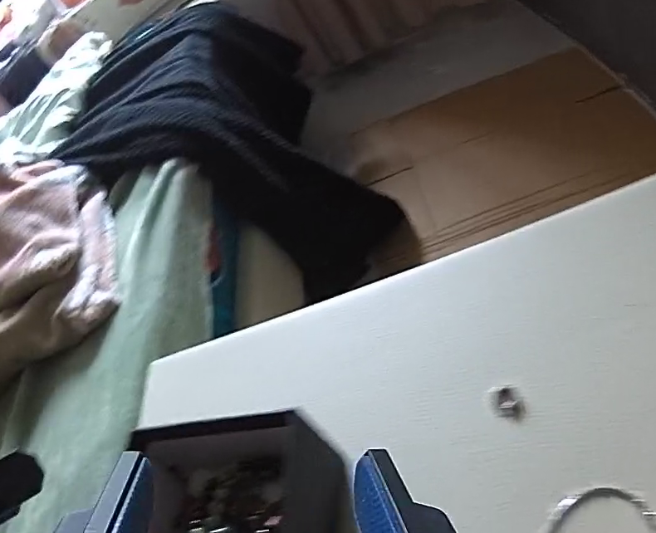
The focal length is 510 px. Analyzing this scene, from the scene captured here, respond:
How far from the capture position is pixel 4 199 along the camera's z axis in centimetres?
50.9

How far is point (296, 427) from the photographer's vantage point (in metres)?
0.210

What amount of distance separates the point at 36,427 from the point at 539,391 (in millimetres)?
407

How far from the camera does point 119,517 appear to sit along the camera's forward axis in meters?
0.083

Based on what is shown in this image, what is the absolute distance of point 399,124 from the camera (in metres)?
1.240

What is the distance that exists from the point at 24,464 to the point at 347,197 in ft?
2.497

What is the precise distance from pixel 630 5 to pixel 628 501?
3.177 ft

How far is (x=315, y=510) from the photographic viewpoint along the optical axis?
0.207m

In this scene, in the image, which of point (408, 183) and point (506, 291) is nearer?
point (506, 291)

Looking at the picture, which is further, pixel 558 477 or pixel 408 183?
pixel 408 183

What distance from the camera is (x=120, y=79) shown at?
39.75 inches

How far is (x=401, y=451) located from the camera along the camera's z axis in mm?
241

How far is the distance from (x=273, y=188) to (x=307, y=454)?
562mm

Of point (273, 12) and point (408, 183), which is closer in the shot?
point (408, 183)

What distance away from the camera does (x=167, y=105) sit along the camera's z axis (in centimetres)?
68.8

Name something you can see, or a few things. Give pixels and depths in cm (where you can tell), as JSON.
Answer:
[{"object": "table", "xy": [617, 295], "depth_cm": 23.8}, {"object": "small ring", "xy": [506, 403]}]

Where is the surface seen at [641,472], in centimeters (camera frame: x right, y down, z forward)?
(14.1, 8.2, 17.9)

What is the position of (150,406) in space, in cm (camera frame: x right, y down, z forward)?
(-12.5, 9.9, 33.9)
